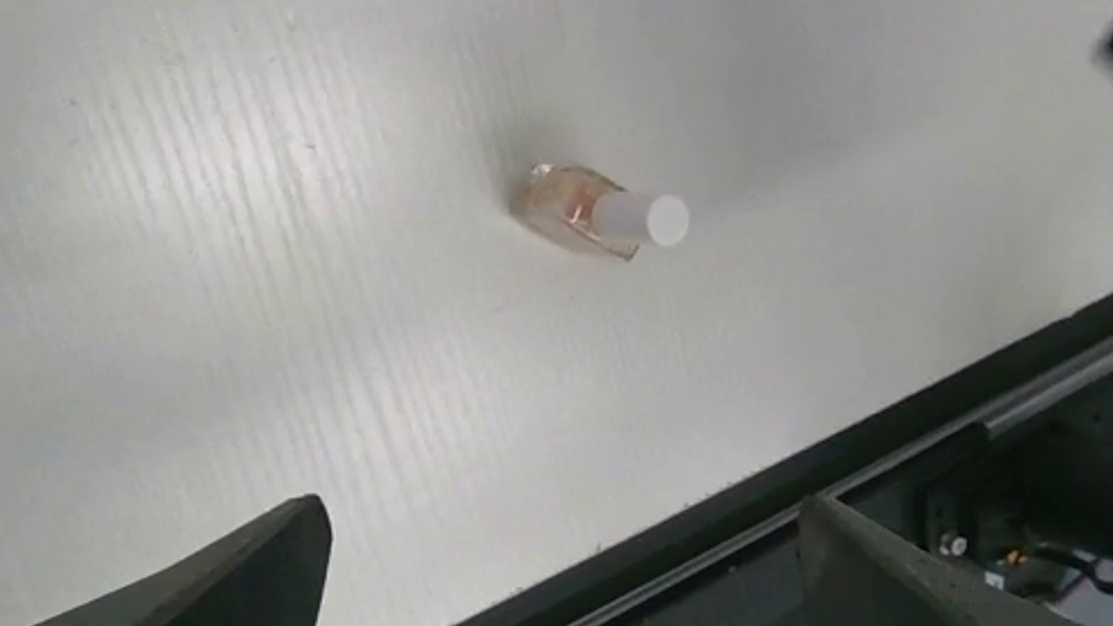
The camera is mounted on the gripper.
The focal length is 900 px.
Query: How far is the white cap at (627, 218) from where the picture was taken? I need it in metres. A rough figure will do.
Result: 0.27 m.
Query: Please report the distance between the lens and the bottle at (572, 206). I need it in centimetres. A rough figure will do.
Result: 28 cm.
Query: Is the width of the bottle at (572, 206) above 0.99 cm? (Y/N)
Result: Y.
